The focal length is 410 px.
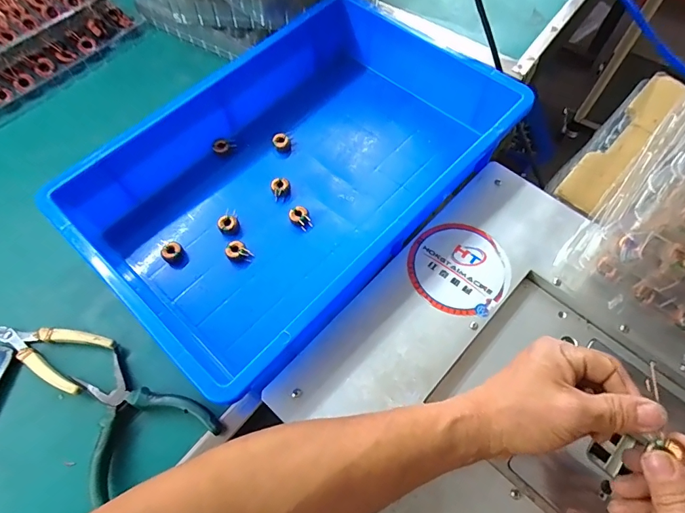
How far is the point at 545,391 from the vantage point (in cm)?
27.0

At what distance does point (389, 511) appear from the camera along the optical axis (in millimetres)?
305

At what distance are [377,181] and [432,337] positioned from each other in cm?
20.8

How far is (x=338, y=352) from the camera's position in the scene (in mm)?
360

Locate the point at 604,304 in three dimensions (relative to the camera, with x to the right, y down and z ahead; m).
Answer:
(0.241, 0.045, 0.376)

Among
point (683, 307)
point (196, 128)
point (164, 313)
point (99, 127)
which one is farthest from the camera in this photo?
point (99, 127)

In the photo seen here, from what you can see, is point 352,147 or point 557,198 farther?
point 352,147

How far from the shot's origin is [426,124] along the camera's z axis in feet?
1.750

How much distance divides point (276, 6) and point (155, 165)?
283 millimetres

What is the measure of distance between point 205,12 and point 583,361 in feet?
2.091

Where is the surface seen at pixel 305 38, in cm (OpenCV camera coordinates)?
(-4.6, -27.4, 53.0)

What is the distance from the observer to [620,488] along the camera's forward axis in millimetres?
272

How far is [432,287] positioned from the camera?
1.279 feet

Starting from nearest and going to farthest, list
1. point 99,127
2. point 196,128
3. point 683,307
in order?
point 683,307
point 196,128
point 99,127

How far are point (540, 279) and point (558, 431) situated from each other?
0.171 meters

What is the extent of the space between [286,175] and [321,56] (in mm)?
174

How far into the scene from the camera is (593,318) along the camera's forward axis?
381 mm

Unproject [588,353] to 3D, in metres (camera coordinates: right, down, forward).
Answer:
(0.174, 0.069, 0.287)

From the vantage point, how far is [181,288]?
43.6cm

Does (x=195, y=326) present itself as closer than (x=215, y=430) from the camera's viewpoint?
No

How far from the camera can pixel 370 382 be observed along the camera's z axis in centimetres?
35.1

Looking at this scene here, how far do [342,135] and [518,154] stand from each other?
1062 mm

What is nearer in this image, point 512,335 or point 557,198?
point 512,335
